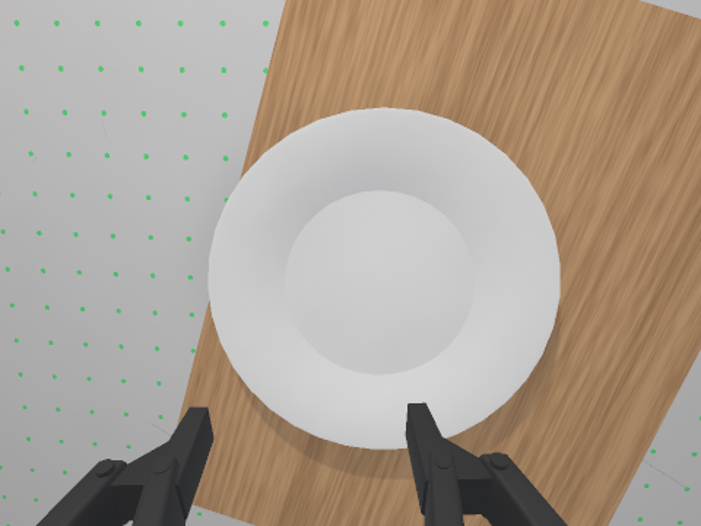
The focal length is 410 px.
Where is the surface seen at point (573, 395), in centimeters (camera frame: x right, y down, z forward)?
(13.6, 8.1, 25.3)

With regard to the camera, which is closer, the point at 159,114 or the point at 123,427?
the point at 159,114

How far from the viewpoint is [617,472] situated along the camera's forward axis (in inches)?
10.28

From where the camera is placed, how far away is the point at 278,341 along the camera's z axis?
0.246m

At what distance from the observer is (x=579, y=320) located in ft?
0.803

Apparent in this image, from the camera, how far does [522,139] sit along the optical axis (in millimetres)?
228

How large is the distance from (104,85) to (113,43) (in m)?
0.024

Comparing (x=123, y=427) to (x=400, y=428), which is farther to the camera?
(x=123, y=427)

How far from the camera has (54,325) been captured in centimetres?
26.1

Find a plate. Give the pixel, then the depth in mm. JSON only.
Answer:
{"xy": [383, 276], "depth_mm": 241}

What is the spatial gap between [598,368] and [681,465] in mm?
84

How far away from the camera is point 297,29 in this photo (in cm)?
22.3

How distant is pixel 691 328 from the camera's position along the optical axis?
0.242 m

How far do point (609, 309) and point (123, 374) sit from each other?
1.004 ft

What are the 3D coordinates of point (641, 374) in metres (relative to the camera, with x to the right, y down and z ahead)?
(0.174, 0.067, 0.249)

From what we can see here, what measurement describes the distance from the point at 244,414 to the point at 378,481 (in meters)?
0.099

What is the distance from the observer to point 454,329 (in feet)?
0.804
